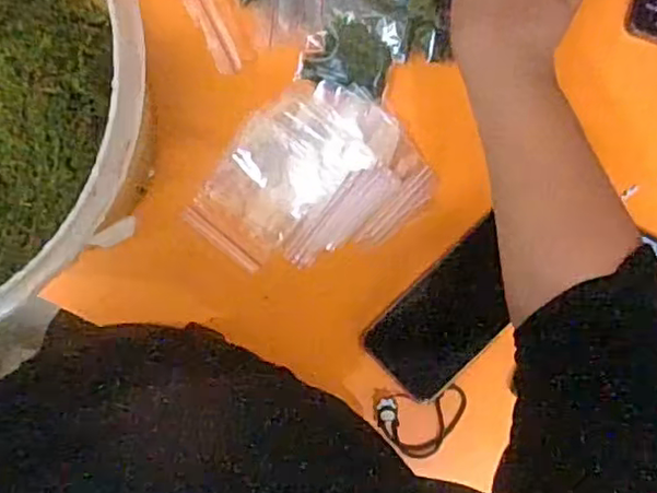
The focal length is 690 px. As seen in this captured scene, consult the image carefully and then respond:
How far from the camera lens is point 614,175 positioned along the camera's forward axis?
56.4 cm

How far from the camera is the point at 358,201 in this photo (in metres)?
0.534

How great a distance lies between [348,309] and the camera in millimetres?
541

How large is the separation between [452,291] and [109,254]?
0.855 feet

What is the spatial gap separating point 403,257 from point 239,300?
0.132 m

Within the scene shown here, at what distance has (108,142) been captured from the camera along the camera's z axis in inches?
11.82

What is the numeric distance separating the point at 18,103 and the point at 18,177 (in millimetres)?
46

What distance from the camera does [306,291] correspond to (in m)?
0.538

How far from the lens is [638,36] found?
21.39 inches

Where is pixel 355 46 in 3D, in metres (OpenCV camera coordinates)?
(0.021, -0.148, 0.519)

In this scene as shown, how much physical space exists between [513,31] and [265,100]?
18.7 cm

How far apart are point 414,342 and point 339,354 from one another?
0.061 metres

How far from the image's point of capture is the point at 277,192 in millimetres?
534

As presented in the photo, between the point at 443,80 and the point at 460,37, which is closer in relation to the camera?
the point at 460,37

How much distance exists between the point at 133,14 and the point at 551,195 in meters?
0.265

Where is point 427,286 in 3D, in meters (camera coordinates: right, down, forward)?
(0.079, 0.032, 0.538)

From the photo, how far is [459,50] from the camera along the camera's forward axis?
47.1cm

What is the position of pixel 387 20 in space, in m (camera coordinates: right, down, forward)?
(0.044, -0.166, 0.515)

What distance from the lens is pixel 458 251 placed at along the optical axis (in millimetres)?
533

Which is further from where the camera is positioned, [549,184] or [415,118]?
[415,118]
